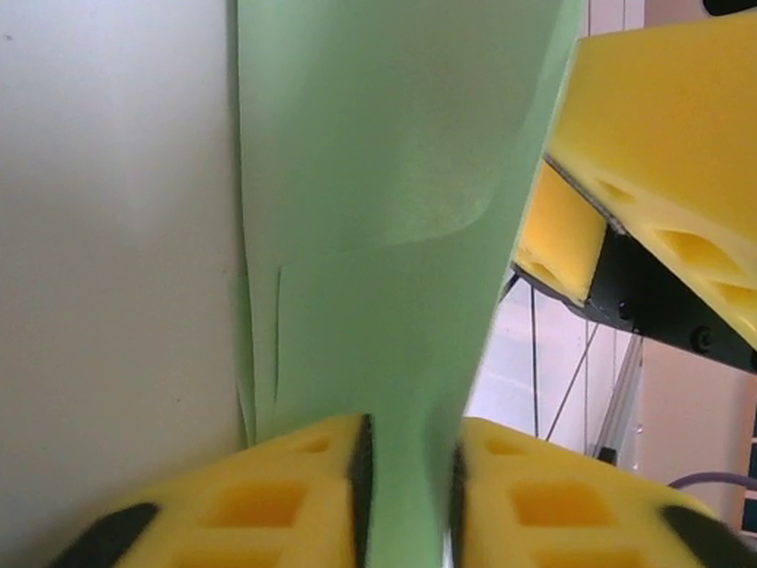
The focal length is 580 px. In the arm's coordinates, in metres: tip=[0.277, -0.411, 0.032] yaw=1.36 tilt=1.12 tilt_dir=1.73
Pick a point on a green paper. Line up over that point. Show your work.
Green paper: at (412, 8)
Going straight down, the gripper lands at: (410, 442)
Offset right in the image ≈ -0.005 m
Offset up in the image ≈ 0.066 m
Image right, in the arm's axes = (cos(yaw), sin(yaw)) = (cos(1.36), sin(1.36)) = (0.209, 0.978)
Image up, in the arm's axes = (-sin(yaw), cos(yaw)) = (-0.978, 0.209)
Move = offset right × image right + offset up × image up = -0.005 × (0.209, 0.978) + 0.066 × (-0.978, 0.209) = (-0.066, 0.009) m
Goal = tip + move = (0.277, -0.411) + (-0.066, 0.009) = (0.211, -0.402) m
Distance to move = √((-0.066)² + 0.009²) = 0.067 m
Lined up before the move (within 0.02 m)? 0.067 ≥ 0.02, so no
